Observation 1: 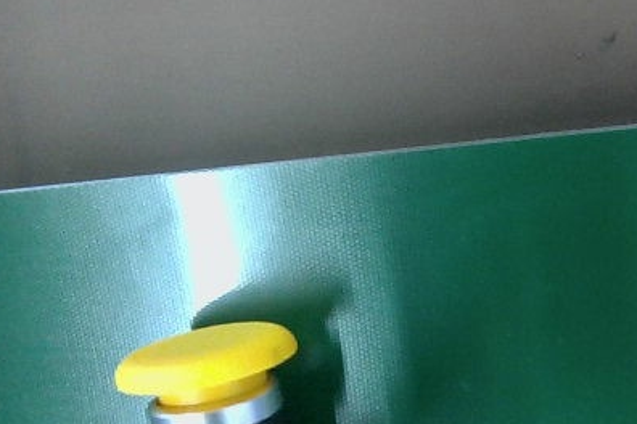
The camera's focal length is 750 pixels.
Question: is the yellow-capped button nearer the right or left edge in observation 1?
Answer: left

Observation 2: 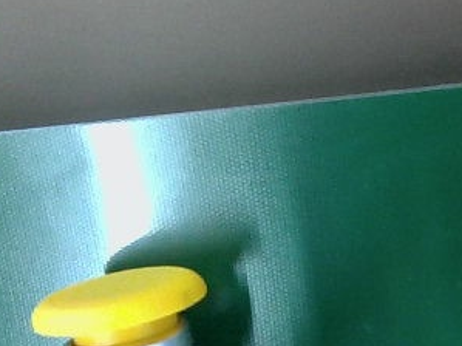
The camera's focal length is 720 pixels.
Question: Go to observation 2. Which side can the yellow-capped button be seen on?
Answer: left

